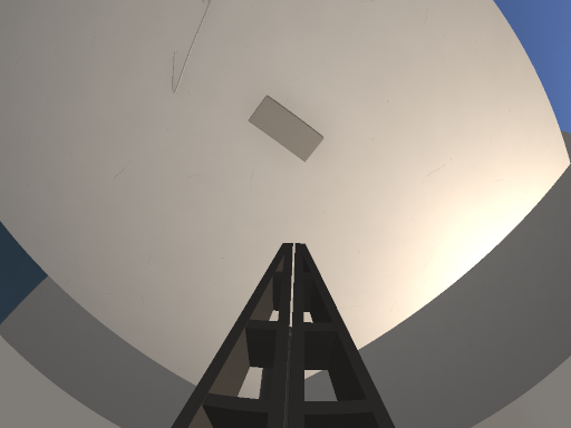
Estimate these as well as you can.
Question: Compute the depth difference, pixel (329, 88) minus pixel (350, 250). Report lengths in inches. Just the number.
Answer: -3.9

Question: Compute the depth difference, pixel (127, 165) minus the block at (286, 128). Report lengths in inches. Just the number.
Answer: 2.1

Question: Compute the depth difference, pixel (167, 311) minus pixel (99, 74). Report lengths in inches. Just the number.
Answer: 7.3

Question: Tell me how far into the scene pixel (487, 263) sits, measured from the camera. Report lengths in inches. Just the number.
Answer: 53.8

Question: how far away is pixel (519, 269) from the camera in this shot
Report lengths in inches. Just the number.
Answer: 54.5

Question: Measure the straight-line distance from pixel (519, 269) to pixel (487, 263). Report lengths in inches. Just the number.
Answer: 13.5

